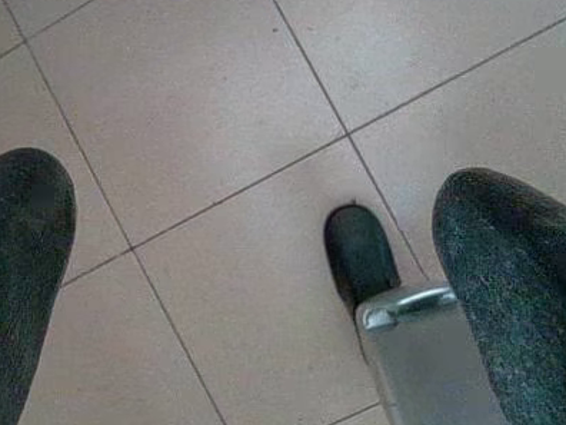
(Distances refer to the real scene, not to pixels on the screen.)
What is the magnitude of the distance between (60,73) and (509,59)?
524 mm

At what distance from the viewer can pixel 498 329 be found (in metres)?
0.087

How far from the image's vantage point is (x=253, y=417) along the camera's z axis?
0.713 metres

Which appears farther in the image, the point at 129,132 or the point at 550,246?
the point at 129,132

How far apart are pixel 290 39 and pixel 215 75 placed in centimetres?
9.7

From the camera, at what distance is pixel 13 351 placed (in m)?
0.072

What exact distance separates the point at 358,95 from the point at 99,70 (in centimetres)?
31.3

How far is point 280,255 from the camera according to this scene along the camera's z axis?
27.14 inches

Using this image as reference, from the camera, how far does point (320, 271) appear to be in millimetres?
688

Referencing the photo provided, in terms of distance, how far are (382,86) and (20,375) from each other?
621 millimetres

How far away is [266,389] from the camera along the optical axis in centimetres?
70.8

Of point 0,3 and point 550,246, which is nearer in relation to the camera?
point 550,246

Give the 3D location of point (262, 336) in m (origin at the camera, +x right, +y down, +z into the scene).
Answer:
(-0.027, 0.147, 0.701)

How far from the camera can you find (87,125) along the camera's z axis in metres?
0.691

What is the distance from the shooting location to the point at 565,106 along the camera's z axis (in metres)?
0.650

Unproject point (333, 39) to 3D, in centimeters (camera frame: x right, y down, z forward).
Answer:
(5.7, -19.7, 65.6)

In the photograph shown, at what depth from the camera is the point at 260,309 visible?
2.290 feet

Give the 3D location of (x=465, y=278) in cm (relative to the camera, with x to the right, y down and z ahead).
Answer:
(2.8, 1.0, 9.6)

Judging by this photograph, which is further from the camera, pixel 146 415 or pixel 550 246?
pixel 146 415

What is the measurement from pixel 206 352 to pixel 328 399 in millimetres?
152

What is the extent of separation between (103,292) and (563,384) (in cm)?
69.4
